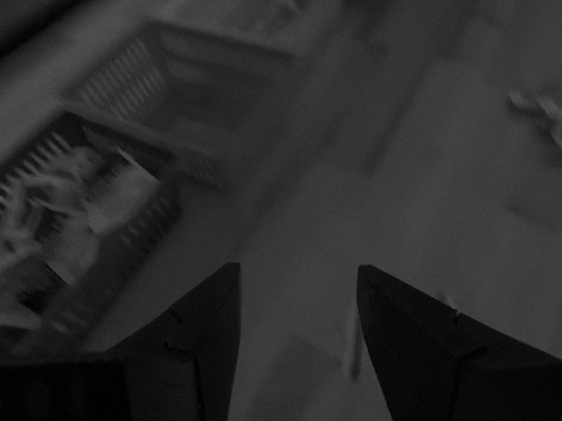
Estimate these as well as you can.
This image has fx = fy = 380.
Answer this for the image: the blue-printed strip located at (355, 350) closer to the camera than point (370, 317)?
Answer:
no
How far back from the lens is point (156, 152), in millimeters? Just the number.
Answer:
241
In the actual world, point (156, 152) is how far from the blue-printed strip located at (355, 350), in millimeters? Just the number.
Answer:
170
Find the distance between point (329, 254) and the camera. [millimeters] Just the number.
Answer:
250
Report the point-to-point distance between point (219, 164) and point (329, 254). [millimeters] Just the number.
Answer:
92
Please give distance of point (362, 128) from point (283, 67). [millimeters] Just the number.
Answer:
79
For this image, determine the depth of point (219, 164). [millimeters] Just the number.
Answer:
236
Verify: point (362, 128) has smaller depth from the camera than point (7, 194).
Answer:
no
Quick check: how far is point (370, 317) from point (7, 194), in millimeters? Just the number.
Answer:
256
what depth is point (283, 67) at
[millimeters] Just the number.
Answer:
286
